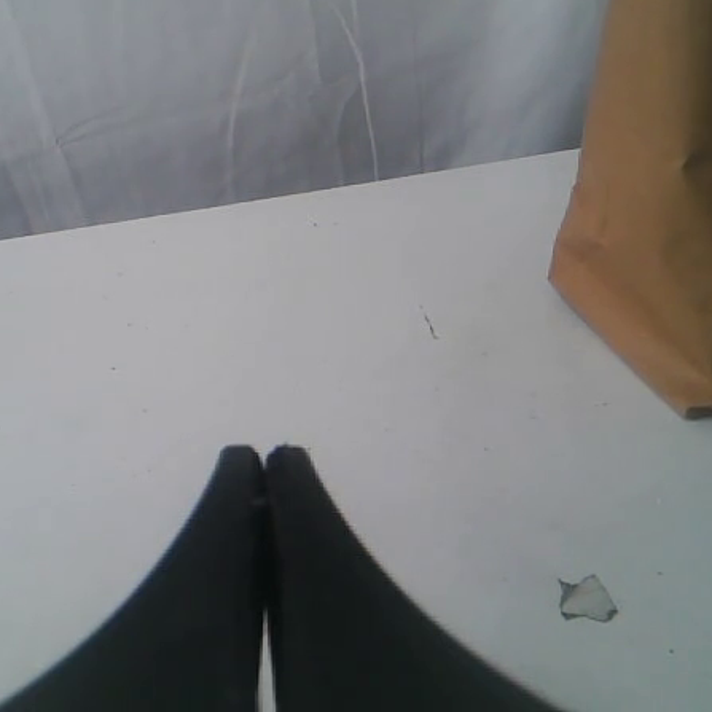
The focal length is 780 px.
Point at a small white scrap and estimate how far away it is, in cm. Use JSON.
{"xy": [585, 599], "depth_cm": 28.9}
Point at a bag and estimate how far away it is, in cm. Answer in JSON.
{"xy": [660, 246], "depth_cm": 36.0}
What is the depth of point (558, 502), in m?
0.333
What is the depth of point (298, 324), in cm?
50.1
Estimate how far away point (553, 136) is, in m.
0.739
